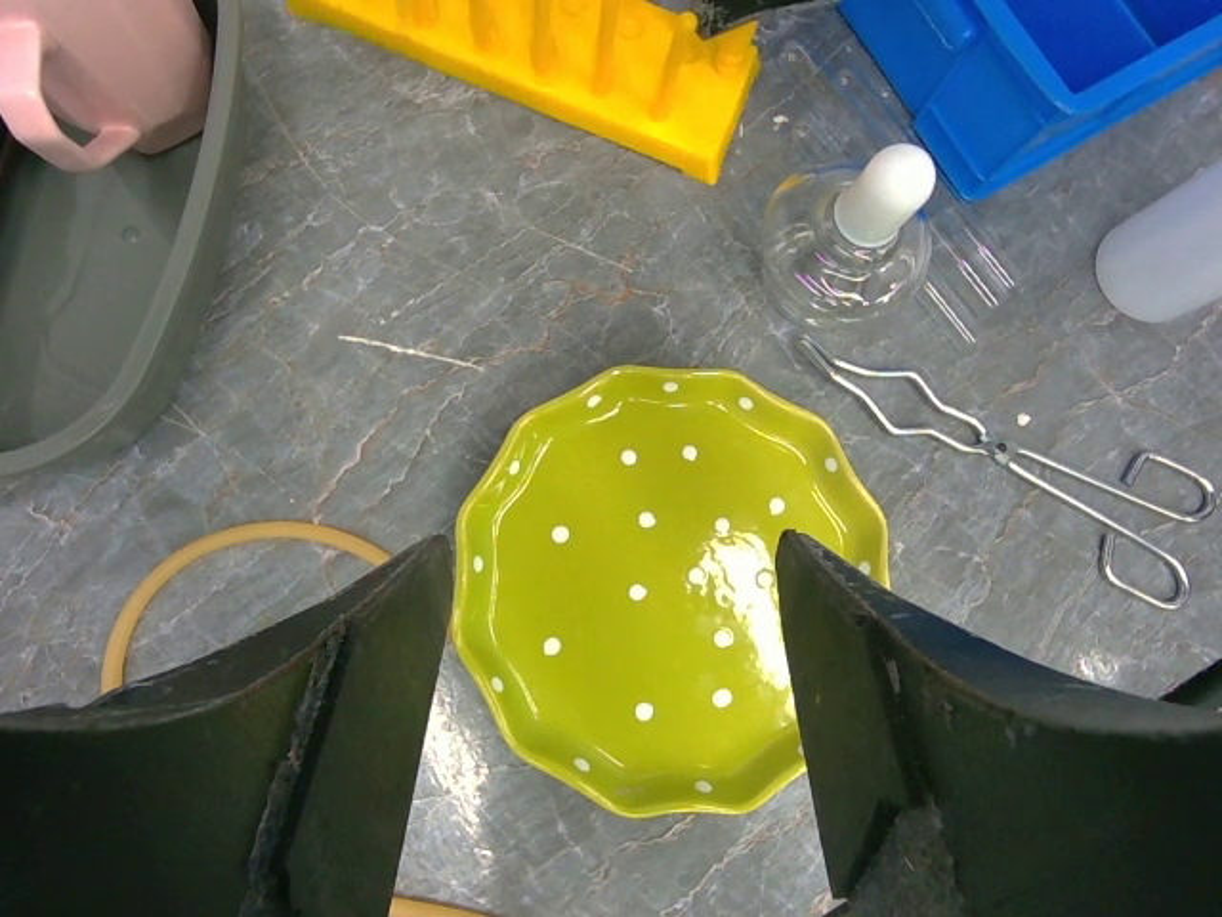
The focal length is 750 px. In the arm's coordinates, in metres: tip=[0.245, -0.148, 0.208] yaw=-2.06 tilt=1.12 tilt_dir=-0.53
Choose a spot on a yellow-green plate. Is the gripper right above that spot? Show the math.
Yellow-green plate: at (659, 631)
Spot straight below the gripper: (577, 602)
Offset right in the picture: about 0.036 m
Offset up in the picture: about -0.012 m
Picture right, in the arm's axes = (cos(yaw), sin(yaw)) = (cos(-2.06), sin(-2.06)) = (-0.470, -0.883)
Picture up, in the arm's axes = (-sin(yaw), cos(yaw)) = (0.883, -0.470)
Move = offset right * picture right + offset up * picture up = 0.036 * (-0.470, -0.883) + (-0.012) * (0.883, -0.470) = (-0.028, -0.026) m
Goal = tip + move = (0.245, -0.148) + (-0.028, -0.026) = (0.217, -0.174) m
Length of the move = sqrt((-0.028)^2 + (-0.026)^2) = 0.038 m
Lined up (within 0.02 m)? 0.038 >= 0.02, so no
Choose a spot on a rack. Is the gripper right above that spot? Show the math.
Rack: at (554, 58)
Spot straight below the gripper: (577, 602)
Offset right in the picture: about -0.016 m
Offset up in the picture: about 0.269 m
Picture right, in the arm's axes = (cos(yaw), sin(yaw)) = (cos(-2.06), sin(-2.06)) = (-0.470, -0.883)
Picture up, in the arm's axes = (-sin(yaw), cos(yaw)) = (0.883, -0.470)
Move = offset right * picture right + offset up * picture up = -0.016 * (-0.470, -0.883) + 0.269 * (0.883, -0.470) = (0.245, -0.112) m
Goal = tip + move = (0.245, -0.148) + (0.245, -0.112) = (0.490, -0.260) m
Length of the move = sqrt(0.245^2 + (-0.112)^2) = 0.269 m
Lined up (within 0.02 m)? 0.269 >= 0.02, so no
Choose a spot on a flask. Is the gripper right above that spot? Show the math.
Flask: at (850, 239)
Spot straight below the gripper: (577, 602)
Offset right in the picture: about 0.112 m
Offset up in the picture: about 0.149 m
Picture right, in the arm's axes = (cos(yaw), sin(yaw)) = (cos(-2.06), sin(-2.06)) = (-0.470, -0.883)
Picture up, in the arm's axes = (-sin(yaw), cos(yaw)) = (0.883, -0.470)
Move = offset right * picture right + offset up * picture up = 0.112 * (-0.470, -0.883) + 0.149 * (0.883, -0.470) = (0.079, -0.169) m
Goal = tip + move = (0.245, -0.148) + (0.079, -0.169) = (0.324, -0.317) m
Length of the move = sqrt(0.079^2 + (-0.169)^2) = 0.187 m
Lined up (within 0.02 m)? 0.187 >= 0.02, so no
